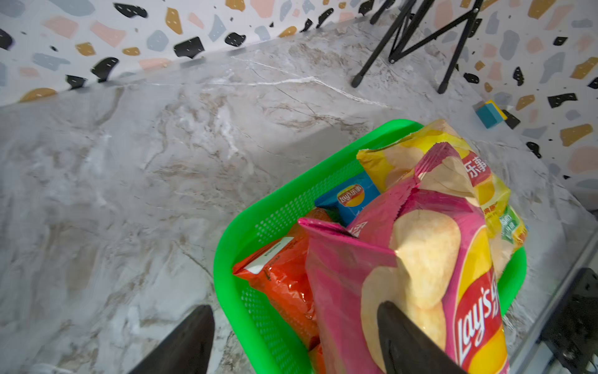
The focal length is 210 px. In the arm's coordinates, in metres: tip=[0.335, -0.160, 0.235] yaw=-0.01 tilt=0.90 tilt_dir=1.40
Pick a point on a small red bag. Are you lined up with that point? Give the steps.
Small red bag: at (282, 277)
Going straight down, the gripper lands at: (268, 302)
Error right in the image ≈ 0.011 m
Error up in the image ≈ 0.022 m
Image right, in the arm's axes = (cos(yaw), sin(yaw)) = (cos(-0.01), sin(-0.01)) = (1.000, -0.010)
Image up, in the arm's axes = (-sin(yaw), cos(yaw)) = (0.010, 1.000)
Move = error right * image right + error up * image up = 0.011 * (1.000, -0.010) + 0.022 * (0.010, 1.000) = (0.011, 0.022) m
Target = tip + move = (0.335, -0.160) + (0.011, 0.022) = (0.346, -0.138) m
Distance to move = sqrt(0.011^2 + 0.022^2) = 0.025 m
Lined up (within 0.02 m)? 0.025 >= 0.02, so no
